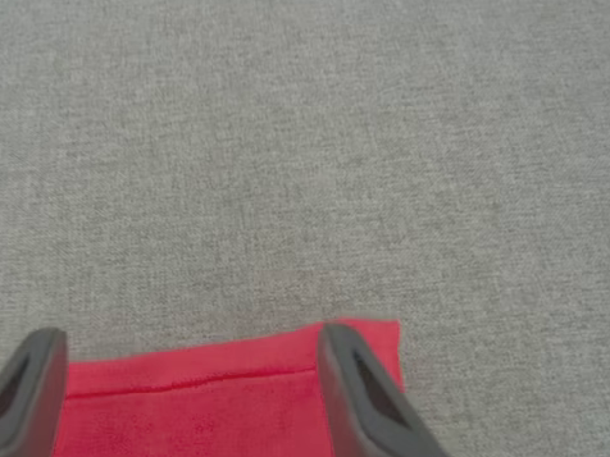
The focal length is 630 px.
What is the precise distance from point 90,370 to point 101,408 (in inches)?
0.44

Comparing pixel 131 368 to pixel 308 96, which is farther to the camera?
pixel 308 96

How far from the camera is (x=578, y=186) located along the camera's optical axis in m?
0.21

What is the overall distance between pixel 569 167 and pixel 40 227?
0.16m

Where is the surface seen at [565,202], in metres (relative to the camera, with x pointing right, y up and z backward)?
(0.078, 0.007, -0.206)

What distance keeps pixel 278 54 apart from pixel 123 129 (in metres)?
0.06

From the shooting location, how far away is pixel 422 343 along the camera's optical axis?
17.6 centimetres

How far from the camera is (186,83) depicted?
220 mm

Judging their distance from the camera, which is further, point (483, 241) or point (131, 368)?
point (483, 241)

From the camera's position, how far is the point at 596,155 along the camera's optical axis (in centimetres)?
21.8

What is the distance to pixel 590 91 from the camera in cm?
23.3

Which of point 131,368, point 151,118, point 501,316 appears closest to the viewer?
point 131,368

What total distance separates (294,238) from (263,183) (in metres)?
0.02

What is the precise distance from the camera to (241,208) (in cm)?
19.4

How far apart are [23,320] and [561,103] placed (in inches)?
7.27

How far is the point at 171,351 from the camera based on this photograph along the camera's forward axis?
166mm

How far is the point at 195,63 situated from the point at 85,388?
122mm

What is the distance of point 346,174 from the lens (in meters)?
0.20

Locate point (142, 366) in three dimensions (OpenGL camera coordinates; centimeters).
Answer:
(-4.3, -3.6, -16.2)

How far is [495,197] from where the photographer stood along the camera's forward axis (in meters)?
0.20

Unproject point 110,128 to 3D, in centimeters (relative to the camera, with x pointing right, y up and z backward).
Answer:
(-6.4, 3.3, -20.7)

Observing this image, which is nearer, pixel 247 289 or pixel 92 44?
pixel 247 289

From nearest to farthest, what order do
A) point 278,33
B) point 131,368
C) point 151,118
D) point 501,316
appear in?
1. point 131,368
2. point 501,316
3. point 151,118
4. point 278,33
